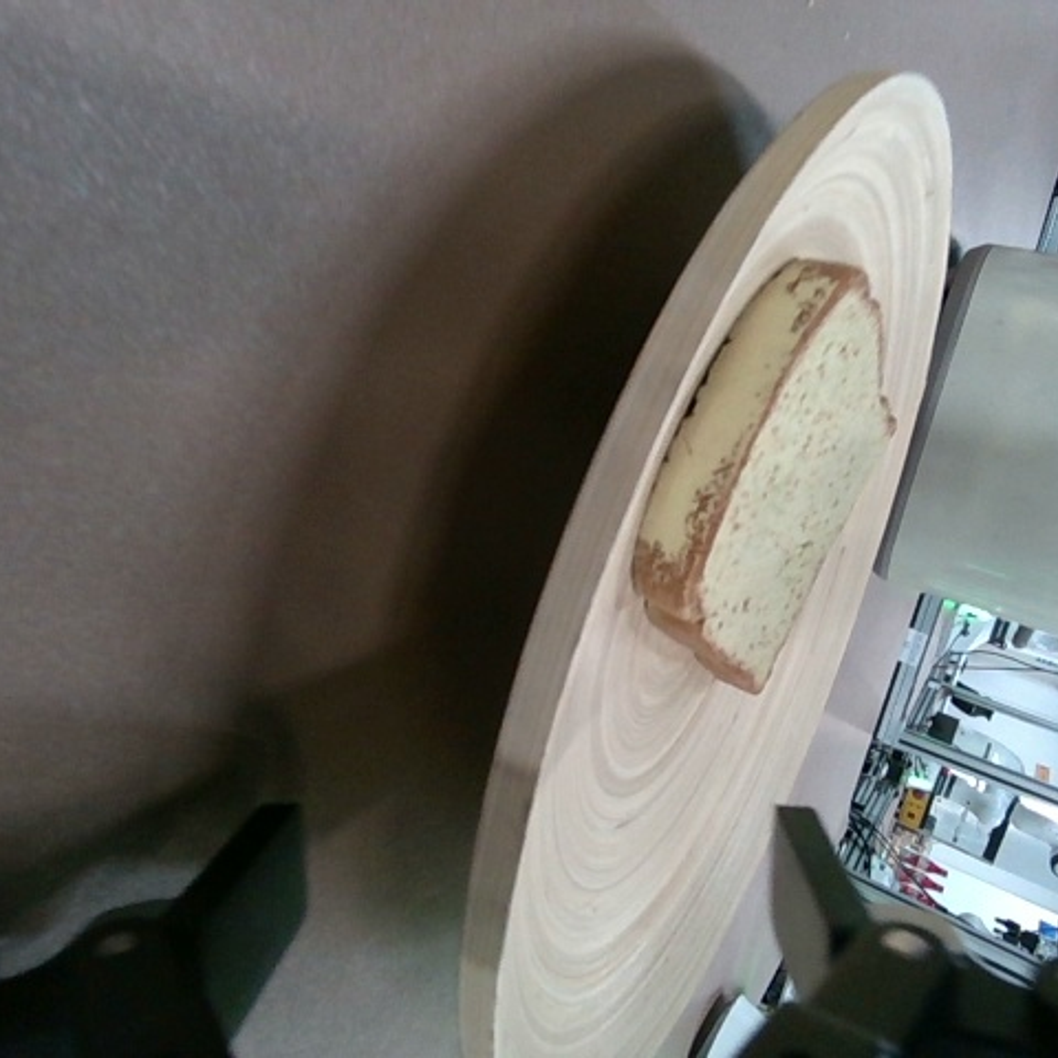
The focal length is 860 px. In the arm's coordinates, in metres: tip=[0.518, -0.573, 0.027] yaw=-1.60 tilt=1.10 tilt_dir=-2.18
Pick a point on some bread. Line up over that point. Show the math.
Bread: pixel (781, 441)
Where the gripper would land: (393, 785)
Offset right in the picture ≈ 0.063 m
Offset up in the picture ≈ 0.067 m
Picture right, in the arm's axes = (cos(yaw), sin(yaw)) = (cos(-1.60), sin(-1.60)) = (-0.029, -1.000)
Picture up, in the arm's axes = (-sin(yaw), cos(yaw)) = (1.000, -0.029)
Move = offset right × picture right + offset up × picture up = 0.063 × (-0.029, -1.000) + 0.067 × (1.000, -0.029) = (0.065, -0.065) m
Goal = tip + move = (0.518, -0.573) + (0.065, -0.065) = (0.583, -0.638) m
Length of the move = √(0.065² + (-0.065)²) = 0.092 m
Already lined up (within 0.02 m)? 0.092 ≥ 0.02, so no
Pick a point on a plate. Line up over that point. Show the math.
Plate: pixel (638, 781)
Where the gripper would land: (393, 785)
Offset right in the picture ≈ 0.053 m
Offset up in the picture ≈ -0.033 m
Picture right, in the arm's axes = (cos(yaw), sin(yaw)) = (cos(-1.60), sin(-1.60)) = (-0.029, -1.000)
Picture up, in the arm's axes = (-sin(yaw), cos(yaw)) = (1.000, -0.029)
Move = offset right × picture right + offset up × picture up = 0.053 × (-0.029, -1.000) + (-0.033) × (1.000, -0.029) = (-0.035, -0.052) m
Goal = tip + move = (0.518, -0.573) + (-0.035, -0.052) = (0.483, -0.625) m
Length of the move = √((-0.035)² + (-0.052)²) = 0.063 m
Already lined up (within 0.02 m)? 0.063 ≥ 0.02, so no
